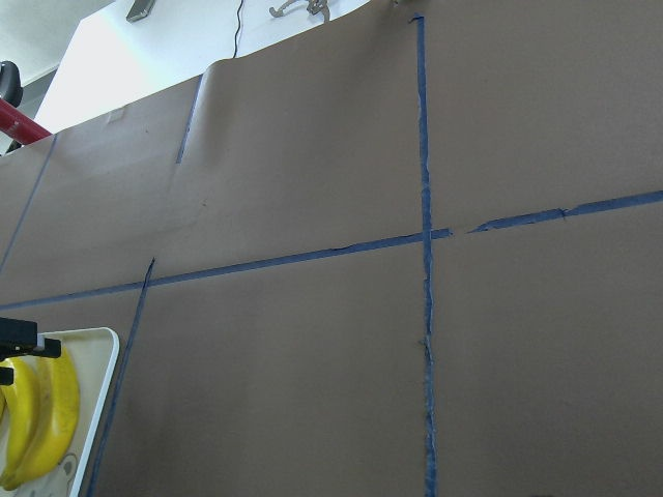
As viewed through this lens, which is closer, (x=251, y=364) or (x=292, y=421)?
(x=292, y=421)

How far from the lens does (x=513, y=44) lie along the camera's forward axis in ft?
1.778

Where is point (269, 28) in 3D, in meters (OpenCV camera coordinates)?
(-0.130, -0.452, 0.990)

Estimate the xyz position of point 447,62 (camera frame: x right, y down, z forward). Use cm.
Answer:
(13.8, -22.2, 57.7)

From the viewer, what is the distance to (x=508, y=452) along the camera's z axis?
14.45 inches

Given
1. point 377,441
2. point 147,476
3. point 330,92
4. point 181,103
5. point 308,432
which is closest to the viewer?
point 377,441

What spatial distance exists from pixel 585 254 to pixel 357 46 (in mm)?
429

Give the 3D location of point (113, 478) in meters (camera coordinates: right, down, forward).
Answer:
(-0.246, 0.261, 0.536)

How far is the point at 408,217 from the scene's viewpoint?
505 millimetres

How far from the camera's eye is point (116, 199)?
790 millimetres

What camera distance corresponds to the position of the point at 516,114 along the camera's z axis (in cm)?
49.9

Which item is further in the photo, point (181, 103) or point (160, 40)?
point (160, 40)

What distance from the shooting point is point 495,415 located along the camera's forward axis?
38.3cm

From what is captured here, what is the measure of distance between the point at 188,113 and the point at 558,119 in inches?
22.81

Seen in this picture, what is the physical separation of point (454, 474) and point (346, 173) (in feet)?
1.121

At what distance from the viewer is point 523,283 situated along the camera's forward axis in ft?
1.373

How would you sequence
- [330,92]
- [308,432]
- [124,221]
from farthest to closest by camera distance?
[124,221] → [330,92] → [308,432]

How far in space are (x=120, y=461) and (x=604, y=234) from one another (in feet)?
1.813

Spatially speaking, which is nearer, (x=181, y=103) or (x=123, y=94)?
(x=181, y=103)

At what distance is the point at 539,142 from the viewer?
472mm

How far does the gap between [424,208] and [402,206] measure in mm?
25

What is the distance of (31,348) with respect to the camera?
1.711ft

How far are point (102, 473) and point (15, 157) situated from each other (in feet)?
2.698
